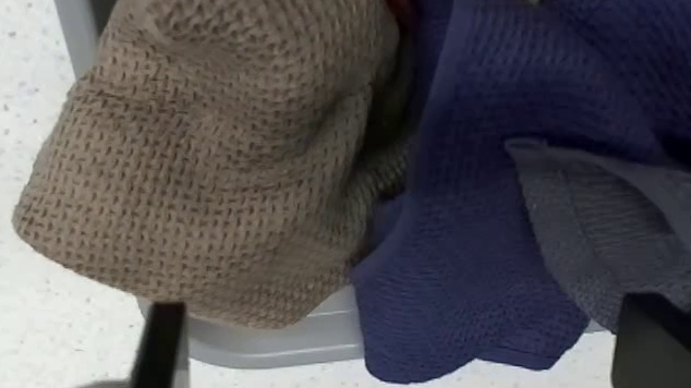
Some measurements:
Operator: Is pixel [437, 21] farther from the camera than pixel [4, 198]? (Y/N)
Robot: N.
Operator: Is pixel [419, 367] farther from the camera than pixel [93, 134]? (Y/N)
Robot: Y.
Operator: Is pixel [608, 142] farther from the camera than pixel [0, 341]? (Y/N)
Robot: N.
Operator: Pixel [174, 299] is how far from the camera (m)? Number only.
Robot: 0.276
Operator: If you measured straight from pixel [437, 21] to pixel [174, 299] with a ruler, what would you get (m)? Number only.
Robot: 0.128
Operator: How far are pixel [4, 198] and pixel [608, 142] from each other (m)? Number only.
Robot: 0.235
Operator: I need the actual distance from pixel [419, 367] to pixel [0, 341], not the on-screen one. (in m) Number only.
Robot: 0.204
